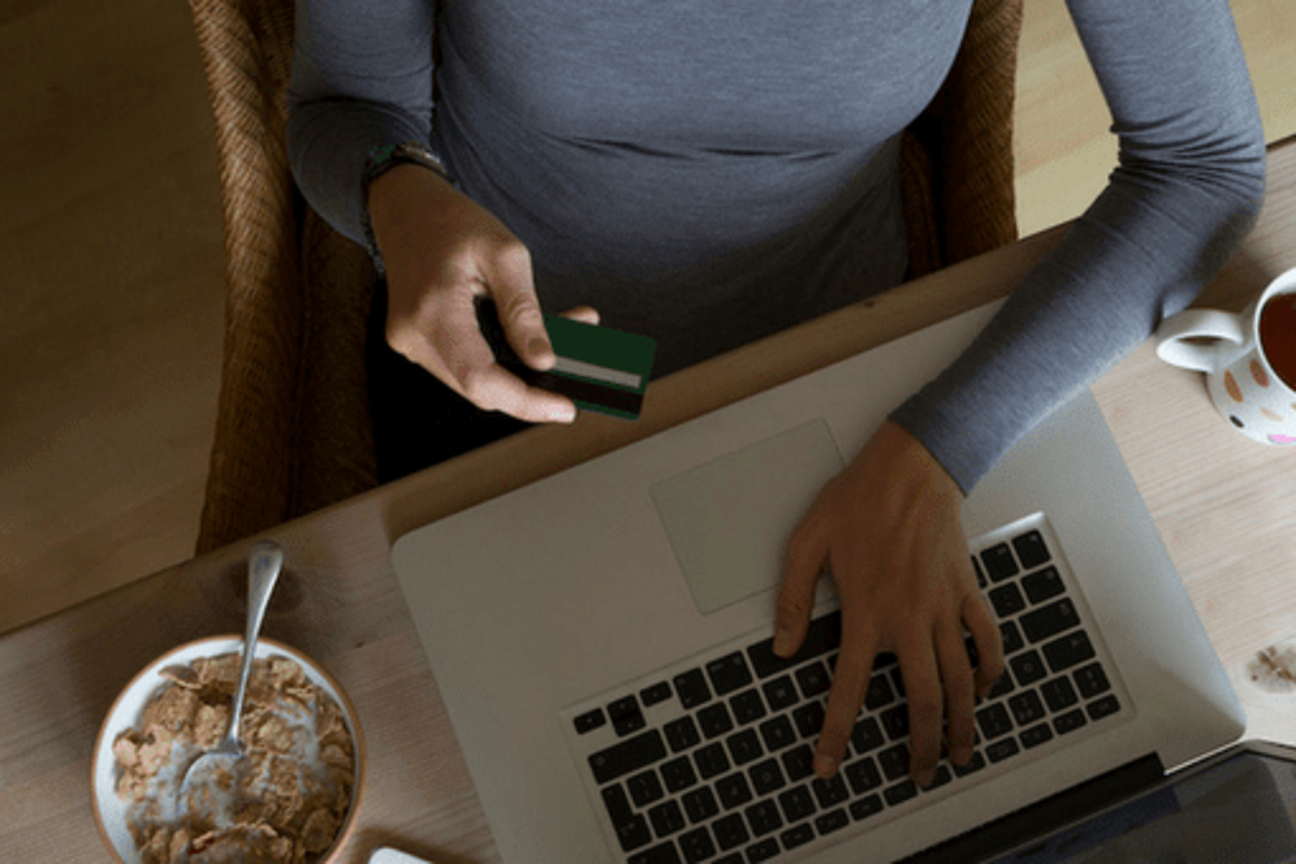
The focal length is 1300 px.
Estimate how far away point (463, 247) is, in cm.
62.4
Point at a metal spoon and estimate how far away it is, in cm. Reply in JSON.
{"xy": [227, 756], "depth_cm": 60.2}
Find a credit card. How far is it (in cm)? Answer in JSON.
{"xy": [580, 362], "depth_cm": 60.0}
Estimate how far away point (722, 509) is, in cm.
65.4
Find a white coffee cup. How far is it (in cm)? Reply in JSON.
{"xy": [1294, 351], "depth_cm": 63.8}
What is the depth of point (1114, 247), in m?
0.66
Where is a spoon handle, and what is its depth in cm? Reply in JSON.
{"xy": [257, 608], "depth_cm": 60.5}
